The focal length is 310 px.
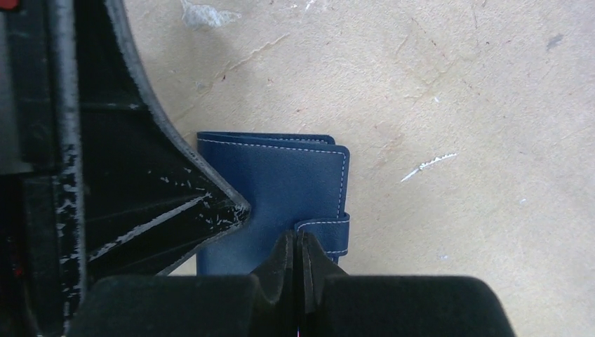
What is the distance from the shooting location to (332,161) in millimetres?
157

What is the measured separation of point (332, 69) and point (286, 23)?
34 mm

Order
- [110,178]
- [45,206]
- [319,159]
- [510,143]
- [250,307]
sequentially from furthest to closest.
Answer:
[510,143]
[319,159]
[110,178]
[45,206]
[250,307]

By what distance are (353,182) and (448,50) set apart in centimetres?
8.9

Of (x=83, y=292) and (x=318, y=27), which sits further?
(x=318, y=27)

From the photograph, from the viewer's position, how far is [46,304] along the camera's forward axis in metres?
0.072

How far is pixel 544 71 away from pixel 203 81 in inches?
7.51

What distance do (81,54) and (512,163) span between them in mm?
208

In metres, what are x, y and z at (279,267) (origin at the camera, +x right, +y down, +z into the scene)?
(-0.007, 0.030, 0.094)

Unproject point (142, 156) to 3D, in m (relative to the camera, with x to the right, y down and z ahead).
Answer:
(-0.049, -0.005, 0.093)

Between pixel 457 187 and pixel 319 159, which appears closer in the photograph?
pixel 319 159

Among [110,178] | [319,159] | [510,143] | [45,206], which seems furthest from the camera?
[510,143]

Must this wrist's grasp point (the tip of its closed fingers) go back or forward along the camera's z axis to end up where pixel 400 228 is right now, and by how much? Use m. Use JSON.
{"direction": "forward", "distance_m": 0.034}

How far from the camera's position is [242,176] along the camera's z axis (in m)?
0.154

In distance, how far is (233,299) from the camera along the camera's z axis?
0.033m

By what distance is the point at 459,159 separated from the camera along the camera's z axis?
0.176 metres

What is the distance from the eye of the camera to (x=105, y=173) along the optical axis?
0.085 meters

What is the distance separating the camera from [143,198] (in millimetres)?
99

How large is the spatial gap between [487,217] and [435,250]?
0.123 ft

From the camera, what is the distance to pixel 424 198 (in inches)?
7.04

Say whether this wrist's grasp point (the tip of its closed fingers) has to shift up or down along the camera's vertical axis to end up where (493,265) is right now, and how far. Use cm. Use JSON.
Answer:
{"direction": "down", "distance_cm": 2.2}

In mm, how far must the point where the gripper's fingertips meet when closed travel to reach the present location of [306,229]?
13

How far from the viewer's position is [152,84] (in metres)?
0.159

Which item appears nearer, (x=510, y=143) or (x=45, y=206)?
(x=45, y=206)

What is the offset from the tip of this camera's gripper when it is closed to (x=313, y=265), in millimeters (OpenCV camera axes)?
(6, -7, -50)

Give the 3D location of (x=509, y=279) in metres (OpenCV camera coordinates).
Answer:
(0.131, 0.068, 0.191)

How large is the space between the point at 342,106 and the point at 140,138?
0.353ft
